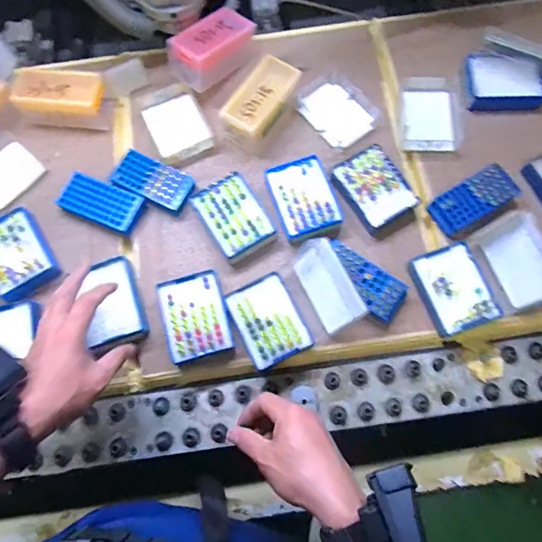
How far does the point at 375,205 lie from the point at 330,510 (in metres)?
0.376

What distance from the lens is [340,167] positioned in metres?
0.587

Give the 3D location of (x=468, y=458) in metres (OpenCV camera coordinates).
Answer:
(0.271, 0.257, 0.586)

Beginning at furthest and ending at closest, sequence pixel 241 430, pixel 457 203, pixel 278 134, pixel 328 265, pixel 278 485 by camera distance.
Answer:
pixel 278 134, pixel 457 203, pixel 328 265, pixel 241 430, pixel 278 485

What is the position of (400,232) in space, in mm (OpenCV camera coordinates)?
(178, -53, 586)

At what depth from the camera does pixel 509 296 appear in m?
0.546

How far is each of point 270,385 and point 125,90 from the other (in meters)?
0.497

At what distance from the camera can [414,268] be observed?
0.542m

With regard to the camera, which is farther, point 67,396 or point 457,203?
point 457,203

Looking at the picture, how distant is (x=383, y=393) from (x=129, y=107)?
565 millimetres

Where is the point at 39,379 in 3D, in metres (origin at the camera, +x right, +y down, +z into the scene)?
(-0.217, 0.102, 0.401)

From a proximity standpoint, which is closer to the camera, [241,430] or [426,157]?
[241,430]

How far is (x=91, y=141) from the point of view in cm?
65.2

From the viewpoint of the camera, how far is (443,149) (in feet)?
2.011

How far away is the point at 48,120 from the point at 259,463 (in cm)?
56.7

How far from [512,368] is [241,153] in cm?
47.1

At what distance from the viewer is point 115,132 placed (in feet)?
2.146

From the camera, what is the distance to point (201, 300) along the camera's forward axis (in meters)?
0.543

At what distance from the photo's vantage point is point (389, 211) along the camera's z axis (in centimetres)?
57.6

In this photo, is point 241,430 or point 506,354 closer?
point 241,430

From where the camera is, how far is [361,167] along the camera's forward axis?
1.912 feet

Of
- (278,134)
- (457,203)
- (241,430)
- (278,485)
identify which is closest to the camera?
(278,485)

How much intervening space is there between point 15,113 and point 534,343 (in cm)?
78.7
